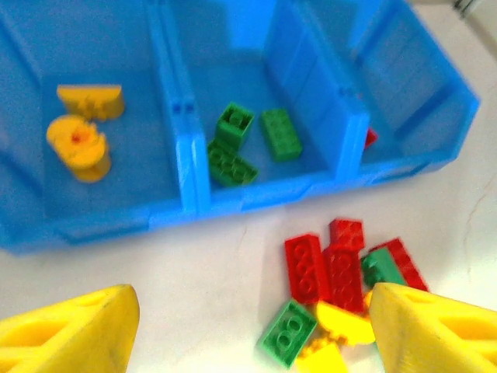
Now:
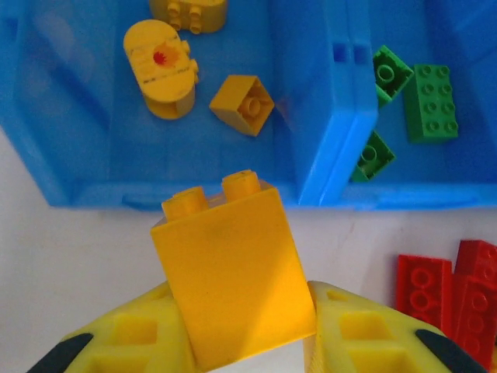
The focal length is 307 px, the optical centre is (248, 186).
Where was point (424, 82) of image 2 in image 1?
[271, 121]
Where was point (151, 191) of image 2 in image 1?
[76, 223]
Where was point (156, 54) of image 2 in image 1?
[72, 137]
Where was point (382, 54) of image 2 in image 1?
[231, 108]
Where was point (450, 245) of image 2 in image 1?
[322, 226]
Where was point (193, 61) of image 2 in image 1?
[101, 136]
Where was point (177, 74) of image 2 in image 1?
[90, 147]
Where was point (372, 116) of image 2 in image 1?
[201, 137]
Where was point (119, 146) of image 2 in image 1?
[53, 208]
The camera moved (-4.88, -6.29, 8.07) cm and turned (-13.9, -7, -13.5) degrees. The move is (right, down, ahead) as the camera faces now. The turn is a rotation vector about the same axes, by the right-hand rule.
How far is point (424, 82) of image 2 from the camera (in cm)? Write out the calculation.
In image 1: (271, 121)
Lens distortion: small
Corrected for the turn = (271, 121) rotated by (13.9, 7, 13.5) degrees = (338, 49)
Disparity in x = 338 − 424 = -86 px
Pixels from centre = 338 − 248 = 90 px
Depth = (focal length × move right − pixels from centre × move ahead) / disparity = (307 × (-4.88) − 90 × 8.07) / (-86) = (-1498.16 − 726.3) / (-86) = -2224.46 / (-86) = 25.9 cm
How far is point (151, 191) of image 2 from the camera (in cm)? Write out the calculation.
In image 1: (76, 223)
Lens distortion: small
Corrected for the turn = (76, 223) rotated by (13.9, 7, 13.5) degrees = (125, 113)
Disparity in y = 113 − 191 = -78 px
Pixels from centre = 113 − 186 = -73 px
Depth = (focal length × move down − pixels from centre × move ahead) / disparity = (307 × (-6.29) − (-73) × 8.07) / (-78) = (-1931.03 − (-589.11)) / (-78) = -1341.92 / (-78) = 17.2 cm
